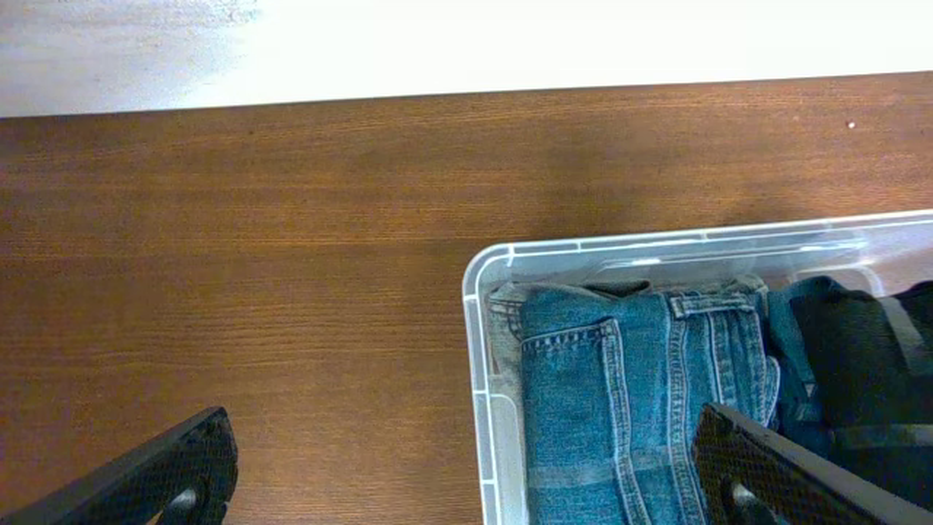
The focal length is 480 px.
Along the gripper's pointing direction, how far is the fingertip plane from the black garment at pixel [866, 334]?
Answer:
17.6 centimetres
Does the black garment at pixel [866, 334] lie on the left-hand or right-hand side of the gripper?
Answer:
right
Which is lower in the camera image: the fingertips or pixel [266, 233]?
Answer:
the fingertips
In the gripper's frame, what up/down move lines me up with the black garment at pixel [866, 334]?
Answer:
9.9 centimetres down
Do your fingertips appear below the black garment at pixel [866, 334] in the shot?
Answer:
yes
